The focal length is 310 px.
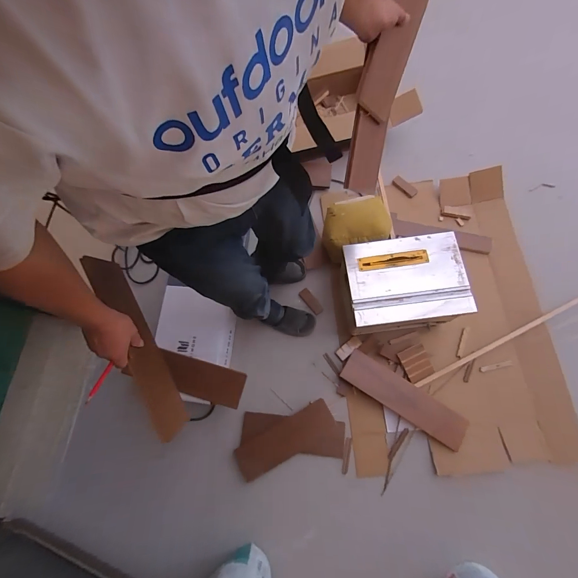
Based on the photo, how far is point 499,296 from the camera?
1.314m

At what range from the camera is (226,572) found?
100.8 cm

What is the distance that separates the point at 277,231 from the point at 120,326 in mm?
407

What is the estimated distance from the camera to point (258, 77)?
0.235 meters

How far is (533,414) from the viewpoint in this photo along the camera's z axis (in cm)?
120.5

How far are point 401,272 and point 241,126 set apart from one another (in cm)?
94.8

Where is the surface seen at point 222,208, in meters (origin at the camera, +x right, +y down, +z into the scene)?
(-0.092, -0.112, 0.435)

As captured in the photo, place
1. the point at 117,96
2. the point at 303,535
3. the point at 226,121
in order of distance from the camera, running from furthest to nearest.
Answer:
1. the point at 303,535
2. the point at 226,121
3. the point at 117,96

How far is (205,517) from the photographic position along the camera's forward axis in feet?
4.468

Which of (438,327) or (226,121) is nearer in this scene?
(226,121)

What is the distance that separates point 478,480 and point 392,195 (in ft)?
4.099

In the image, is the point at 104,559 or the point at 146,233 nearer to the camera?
the point at 146,233

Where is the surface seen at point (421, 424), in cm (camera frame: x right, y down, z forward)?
(50.9, 51.8, 118.7)

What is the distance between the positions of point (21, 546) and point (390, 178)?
2143 millimetres

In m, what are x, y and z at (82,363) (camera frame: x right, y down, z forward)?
(-0.920, 0.331, 1.399)

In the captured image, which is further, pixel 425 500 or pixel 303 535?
pixel 303 535

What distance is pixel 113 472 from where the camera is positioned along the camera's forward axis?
1.329 meters

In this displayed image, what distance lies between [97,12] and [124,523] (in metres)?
1.647

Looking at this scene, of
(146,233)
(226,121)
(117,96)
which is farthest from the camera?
(146,233)

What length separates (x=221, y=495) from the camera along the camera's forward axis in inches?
55.92

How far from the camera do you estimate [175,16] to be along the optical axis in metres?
0.167

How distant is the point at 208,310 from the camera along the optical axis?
1.264 metres

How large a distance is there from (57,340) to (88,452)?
0.497 meters
